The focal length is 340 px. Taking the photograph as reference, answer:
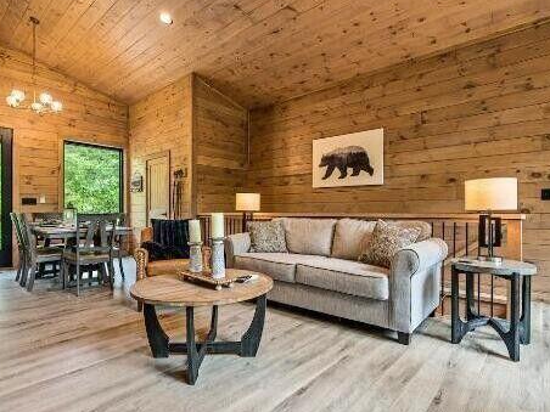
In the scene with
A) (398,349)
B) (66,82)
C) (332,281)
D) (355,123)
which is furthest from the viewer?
(66,82)

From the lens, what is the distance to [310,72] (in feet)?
15.8

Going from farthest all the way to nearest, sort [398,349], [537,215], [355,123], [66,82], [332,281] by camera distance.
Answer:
[66,82] > [355,123] > [537,215] > [332,281] > [398,349]

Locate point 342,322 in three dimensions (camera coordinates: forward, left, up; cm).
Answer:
(283, -58, -100)

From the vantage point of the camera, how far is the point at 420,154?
4.18 m

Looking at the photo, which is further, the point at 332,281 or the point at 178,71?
the point at 178,71

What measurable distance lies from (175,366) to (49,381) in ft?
2.19

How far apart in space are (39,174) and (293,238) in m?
4.75

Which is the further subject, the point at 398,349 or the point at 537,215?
the point at 537,215

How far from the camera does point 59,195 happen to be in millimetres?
6119

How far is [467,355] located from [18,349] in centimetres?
302

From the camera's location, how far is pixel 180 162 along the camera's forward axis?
18.4 ft

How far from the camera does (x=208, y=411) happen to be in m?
1.62

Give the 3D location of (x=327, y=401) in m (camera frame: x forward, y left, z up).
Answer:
(1.67, -0.27, -0.99)

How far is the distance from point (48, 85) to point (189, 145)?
2.74 m

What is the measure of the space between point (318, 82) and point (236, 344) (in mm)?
4025

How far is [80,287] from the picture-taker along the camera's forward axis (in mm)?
4097

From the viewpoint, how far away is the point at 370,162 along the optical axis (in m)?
4.63

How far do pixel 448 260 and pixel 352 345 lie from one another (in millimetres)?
1855

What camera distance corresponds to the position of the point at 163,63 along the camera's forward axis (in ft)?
17.2

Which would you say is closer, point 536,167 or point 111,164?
point 536,167

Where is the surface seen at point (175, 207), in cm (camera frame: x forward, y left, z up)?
(570, 162, -3)

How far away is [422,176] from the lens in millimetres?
4156
